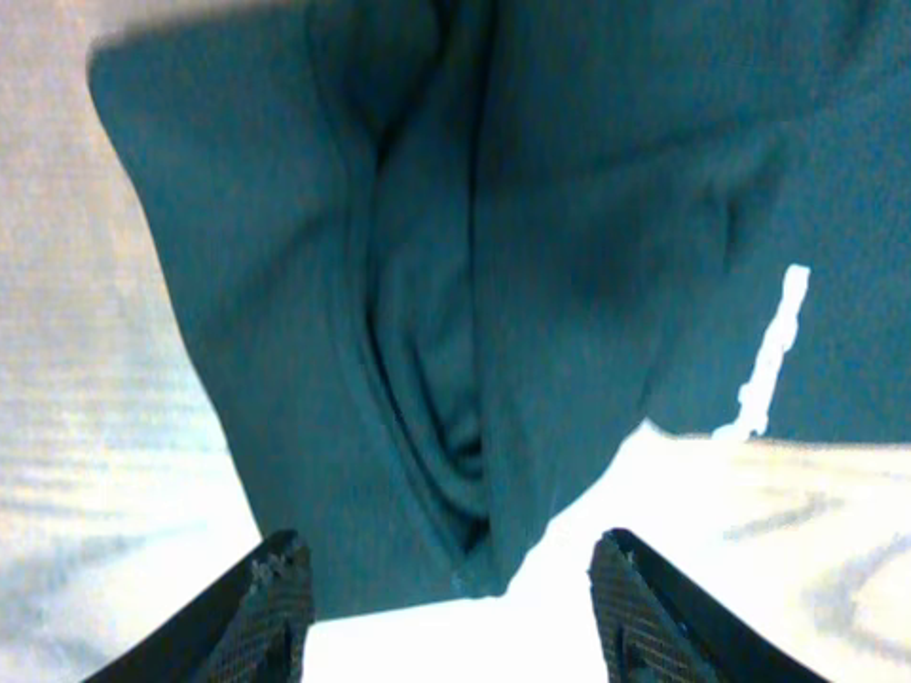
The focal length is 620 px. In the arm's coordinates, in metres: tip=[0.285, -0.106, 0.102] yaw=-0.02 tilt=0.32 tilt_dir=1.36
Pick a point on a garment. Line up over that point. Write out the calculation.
Garment: at (490, 198)
Spot straight below the gripper: (432, 412)
Gap right in the picture ≈ 0.017 m
Gap up in the picture ≈ 0.063 m
Picture right, in the arm's axes = (cos(yaw), sin(yaw)) = (cos(-0.02), sin(-0.02)) = (1.000, -0.020)
Picture up, in the arm's axes = (-sin(yaw), cos(yaw)) = (0.020, 1.000)
Move = gap right · picture right + gap up · picture up = 0.017 · (1.000, -0.020) + 0.063 · (0.020, 1.000) = (0.018, 0.063) m
Goal = tip + move = (0.285, -0.106) + (0.018, 0.063) = (0.303, -0.043) m
Length of the move = √(0.018² + 0.063²) = 0.066 m
Lined up to begin with (within 0.02 m)? 0.066 ≥ 0.02, so no
